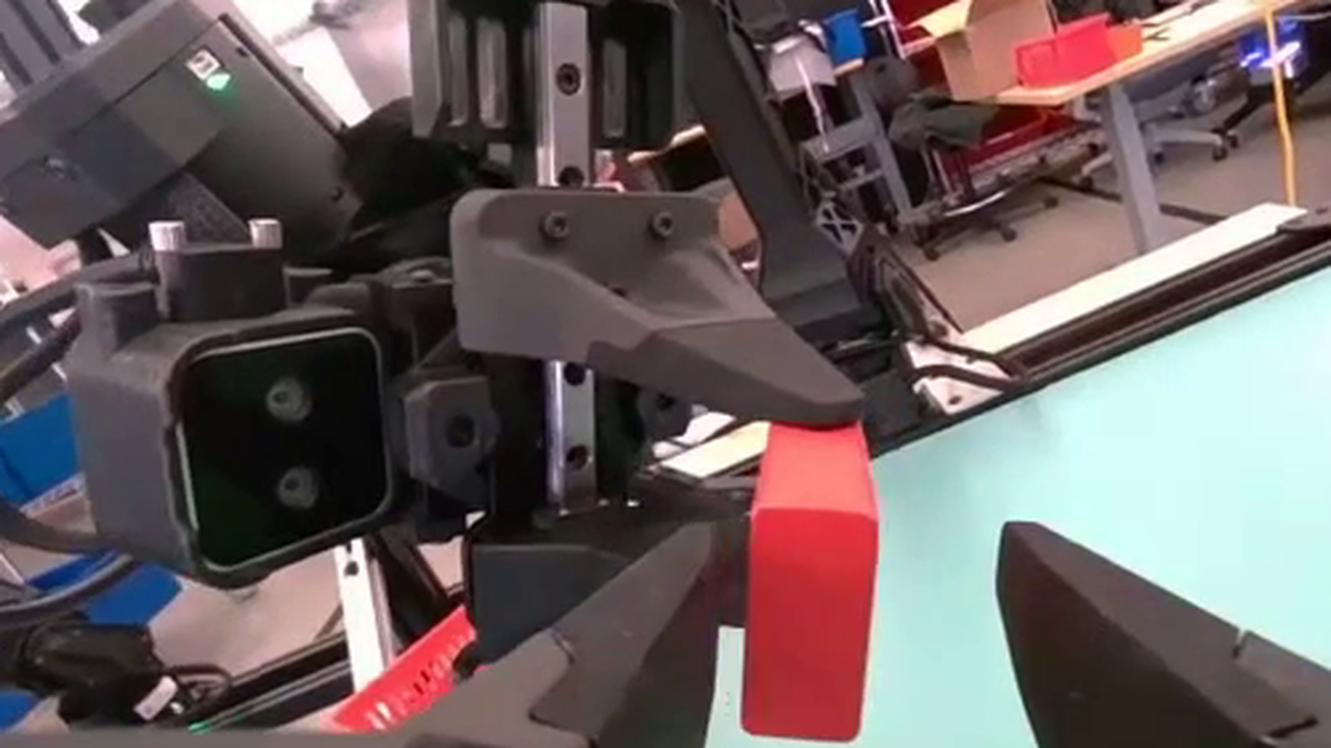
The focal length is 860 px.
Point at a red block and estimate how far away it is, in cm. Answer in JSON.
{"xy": [815, 501], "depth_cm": 10.0}
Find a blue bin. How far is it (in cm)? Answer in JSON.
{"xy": [845, 41], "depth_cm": 352.1}
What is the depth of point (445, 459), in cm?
15.8
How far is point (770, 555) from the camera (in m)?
0.10
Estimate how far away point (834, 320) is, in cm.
55.3
